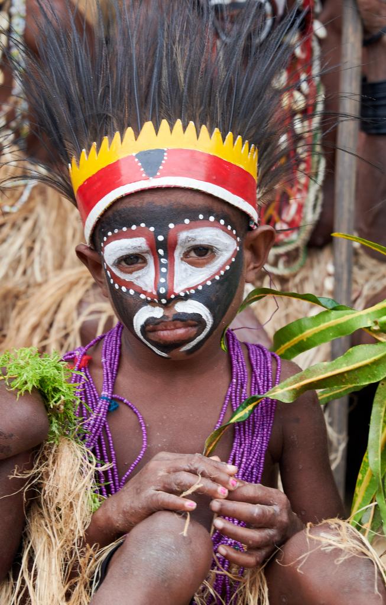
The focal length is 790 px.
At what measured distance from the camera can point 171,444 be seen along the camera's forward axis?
85.7 inches

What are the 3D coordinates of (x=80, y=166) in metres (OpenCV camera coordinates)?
(-0.30, -0.37, 2.13)

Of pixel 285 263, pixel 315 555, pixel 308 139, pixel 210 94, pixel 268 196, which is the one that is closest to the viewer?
pixel 315 555

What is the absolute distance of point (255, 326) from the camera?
3131 mm

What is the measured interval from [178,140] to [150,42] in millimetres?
310

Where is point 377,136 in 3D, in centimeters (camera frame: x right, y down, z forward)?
(77, -69, 330)

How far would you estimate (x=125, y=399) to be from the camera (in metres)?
2.22

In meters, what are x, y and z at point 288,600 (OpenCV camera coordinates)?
(0.22, 0.68, 1.81)

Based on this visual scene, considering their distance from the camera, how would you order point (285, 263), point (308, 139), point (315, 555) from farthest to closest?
point (285, 263)
point (308, 139)
point (315, 555)

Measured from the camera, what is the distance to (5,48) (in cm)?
219

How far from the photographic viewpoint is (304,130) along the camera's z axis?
267 centimetres

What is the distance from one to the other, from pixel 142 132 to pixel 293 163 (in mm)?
569

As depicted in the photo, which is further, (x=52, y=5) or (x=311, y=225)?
(x=311, y=225)

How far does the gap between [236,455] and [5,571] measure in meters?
0.67

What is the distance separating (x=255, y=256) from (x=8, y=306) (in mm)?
1783

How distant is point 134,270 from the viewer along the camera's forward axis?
2.05 meters

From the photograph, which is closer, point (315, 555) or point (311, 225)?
point (315, 555)

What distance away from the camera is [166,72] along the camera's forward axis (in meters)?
2.07

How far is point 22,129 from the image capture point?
2857 millimetres

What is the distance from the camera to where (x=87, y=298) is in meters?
3.48

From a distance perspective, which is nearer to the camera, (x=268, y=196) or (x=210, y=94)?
(x=210, y=94)

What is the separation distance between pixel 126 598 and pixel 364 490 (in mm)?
738

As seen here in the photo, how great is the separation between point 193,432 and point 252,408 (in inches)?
7.5
